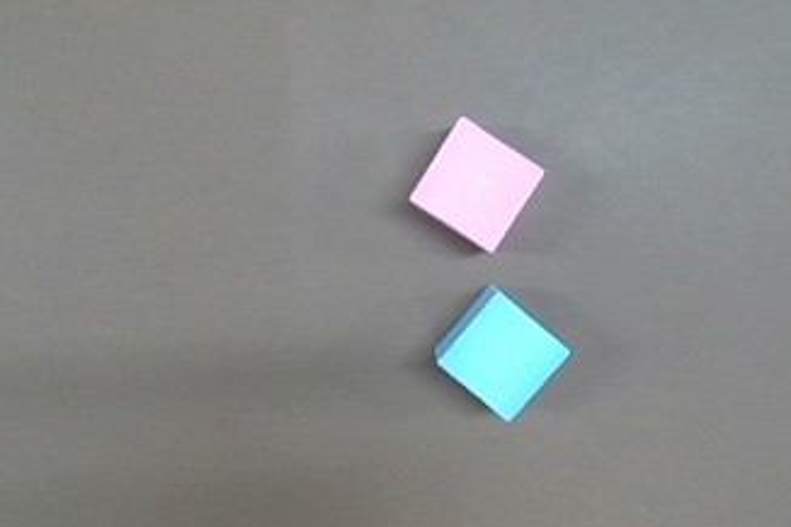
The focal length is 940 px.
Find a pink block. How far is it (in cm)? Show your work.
Position in the image: (476, 185)
Edge pixels: (449, 227), (503, 143)
Apparent size = √((503 − 449)² + (227 − 143)²) = 100 px
Physical size ≈ 6.0 cm
Depth = focal length × physical size ÷ apparent size = 940 × 6.0 ÷ 100 = 56.4 cm
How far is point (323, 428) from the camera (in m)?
0.66
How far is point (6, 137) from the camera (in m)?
0.63
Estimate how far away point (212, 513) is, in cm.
67.3
